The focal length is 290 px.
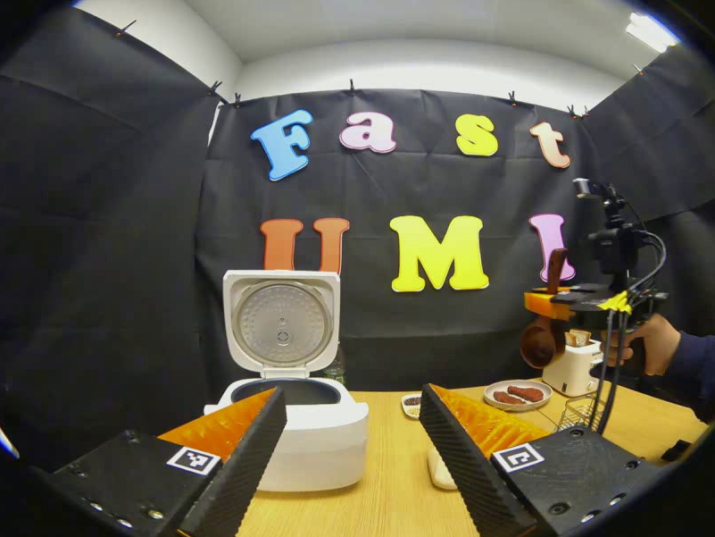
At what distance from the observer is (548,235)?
86.3 centimetres

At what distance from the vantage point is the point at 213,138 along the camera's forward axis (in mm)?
1015

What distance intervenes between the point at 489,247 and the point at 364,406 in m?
0.787

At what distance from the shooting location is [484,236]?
93.3 centimetres

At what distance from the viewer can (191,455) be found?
0.206ft

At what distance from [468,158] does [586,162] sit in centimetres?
57.4

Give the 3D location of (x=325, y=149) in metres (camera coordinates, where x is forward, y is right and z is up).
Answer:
(1.023, -0.127, 0.526)

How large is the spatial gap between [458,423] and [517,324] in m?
0.934

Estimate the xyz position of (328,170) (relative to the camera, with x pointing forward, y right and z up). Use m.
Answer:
(1.014, -0.109, 0.419)

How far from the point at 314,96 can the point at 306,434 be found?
1346mm

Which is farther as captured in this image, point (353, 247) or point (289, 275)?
point (353, 247)

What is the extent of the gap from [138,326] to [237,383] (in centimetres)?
48.1

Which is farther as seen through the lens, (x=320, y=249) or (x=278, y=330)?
(x=320, y=249)

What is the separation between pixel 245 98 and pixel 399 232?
1065 mm

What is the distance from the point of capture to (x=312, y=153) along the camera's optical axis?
1024 millimetres

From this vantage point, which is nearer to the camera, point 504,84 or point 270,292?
point 270,292

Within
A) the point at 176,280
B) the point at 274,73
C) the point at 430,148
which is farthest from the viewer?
the point at 274,73

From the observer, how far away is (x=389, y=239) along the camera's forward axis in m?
0.971

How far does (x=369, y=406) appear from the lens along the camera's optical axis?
2.264 ft

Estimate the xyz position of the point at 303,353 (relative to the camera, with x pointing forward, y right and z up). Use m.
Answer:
(0.574, -0.114, -0.204)

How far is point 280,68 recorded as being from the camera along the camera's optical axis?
59.33 inches

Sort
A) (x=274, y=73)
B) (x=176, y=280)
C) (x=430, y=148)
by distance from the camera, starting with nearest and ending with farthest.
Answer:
(x=176, y=280), (x=430, y=148), (x=274, y=73)

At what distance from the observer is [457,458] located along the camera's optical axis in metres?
0.084
